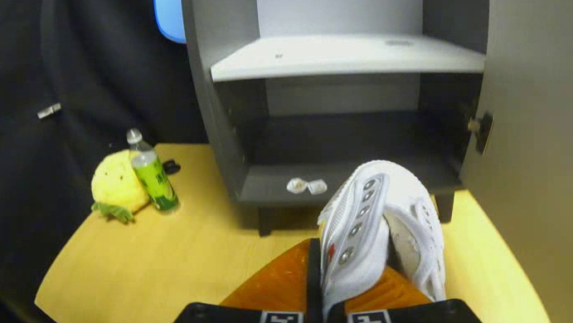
Q1. is the point at (405, 31) behind the point at (493, 133) depth-wise
(1) Yes
(2) No
A1. 1

Q2. How far off is the point at (304, 256) from whoever took this picture?
(1) 0.127 m
(2) 0.069 m
A2. 1

Q3. what is distance between the point at (352, 134) and the point at (405, 31)
(1) 0.388 m
(2) 0.272 m
A3. 2

Q4. Distance, the point at (304, 256) to the point at (232, 152)?
(1) 0.258 m
(2) 0.548 m
A4. 1

Q5. Find out if the point at (464, 54) is farther than 0.17 m from the camera
(1) Yes
(2) No
A5. 1

Q6. How far into the scene is the point at (232, 152), counting from the camera?
(1) 0.364 m
(2) 0.769 m
A6. 1

Q7. What's the spatial distance between the point at (464, 54) and the point at (215, 22)?
(1) 0.714 m
(2) 0.326 m
(3) 0.149 m
A7. 2

